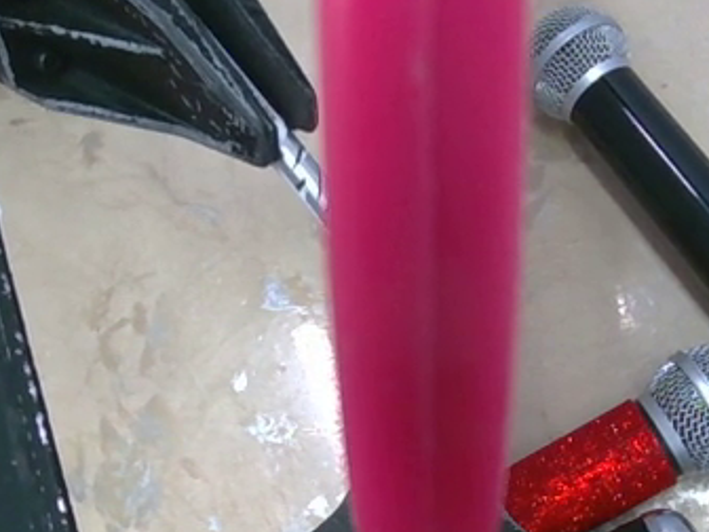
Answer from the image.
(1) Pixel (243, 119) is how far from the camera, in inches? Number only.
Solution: 8.7
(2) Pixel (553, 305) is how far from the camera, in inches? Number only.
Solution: 14.9
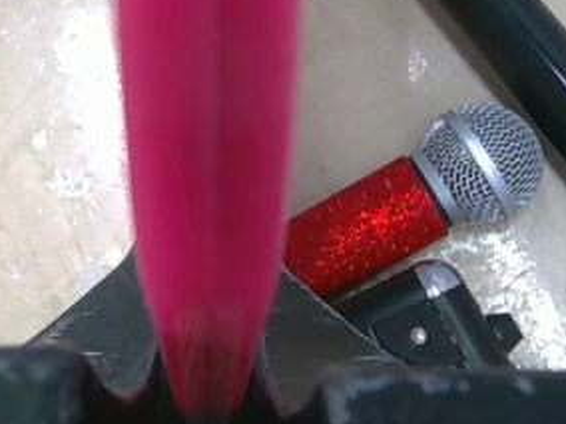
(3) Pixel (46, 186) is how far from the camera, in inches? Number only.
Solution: 15.9
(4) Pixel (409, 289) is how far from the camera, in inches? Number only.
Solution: 11.9
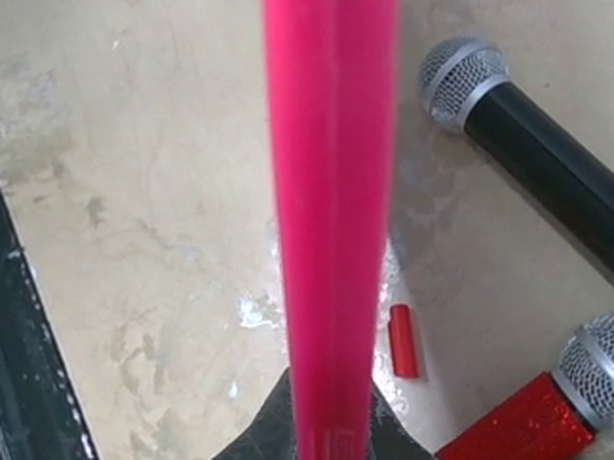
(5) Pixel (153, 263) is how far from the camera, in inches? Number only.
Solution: 20.1
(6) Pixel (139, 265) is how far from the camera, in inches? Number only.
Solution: 20.2
